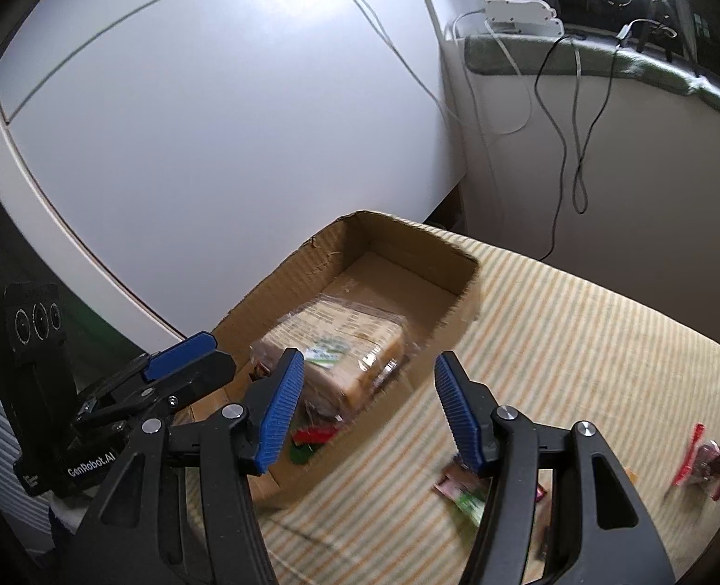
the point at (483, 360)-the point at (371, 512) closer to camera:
The point at (371, 512)
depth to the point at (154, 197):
218 millimeters
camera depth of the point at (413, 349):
248 millimeters
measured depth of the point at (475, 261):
209 millimeters
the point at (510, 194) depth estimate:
550 millimeters
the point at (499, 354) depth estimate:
220 millimeters
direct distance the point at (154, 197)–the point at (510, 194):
642 millimeters
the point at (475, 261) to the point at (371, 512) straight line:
213 millimeters
